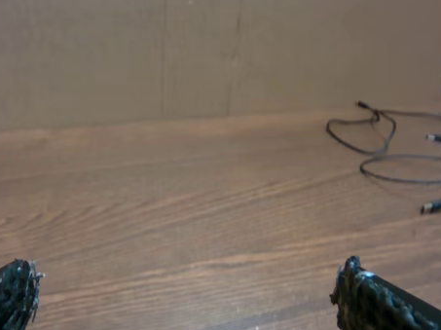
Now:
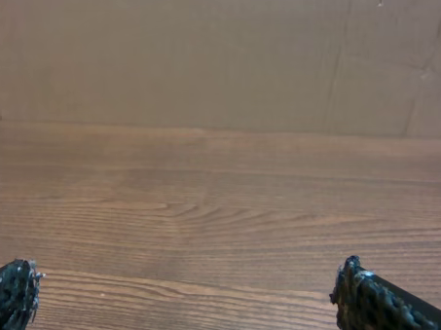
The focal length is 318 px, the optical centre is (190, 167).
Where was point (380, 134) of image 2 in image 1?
[210, 115]
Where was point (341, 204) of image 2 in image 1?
[178, 185]
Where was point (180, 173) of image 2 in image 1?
[20, 182]
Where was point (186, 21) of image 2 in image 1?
[0, 15]
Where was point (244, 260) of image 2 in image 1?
[92, 257]
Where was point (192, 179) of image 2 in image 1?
[34, 186]
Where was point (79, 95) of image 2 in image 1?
out of view
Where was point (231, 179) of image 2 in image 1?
[76, 179]
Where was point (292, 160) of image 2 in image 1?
[135, 149]
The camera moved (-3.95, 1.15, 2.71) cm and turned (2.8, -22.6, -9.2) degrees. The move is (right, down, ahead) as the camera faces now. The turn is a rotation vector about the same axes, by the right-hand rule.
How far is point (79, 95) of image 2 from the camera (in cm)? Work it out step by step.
Match in image 1: out of view, so can't triangulate
Depth by eye ≈ 63.1 cm
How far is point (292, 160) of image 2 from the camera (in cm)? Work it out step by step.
Match in image 1: (135, 149)
Lens distortion: small
With the camera's turn undone = (135, 149) rotated by (-2.8, 22.6, 9.2) degrees = (264, 166)
Disparity in x = 264 - 292 = -28 px
Pixels from centre = 264 - 190 = 74 px
Depth = (focal length × move right - pixels from centre × move ahead) / disparity = (318 × (-3.95) - 74 × 2.71) / (-28) = (-1256.1 - 200.54) / (-28) = -1456.64 / (-28) = 52.0 cm
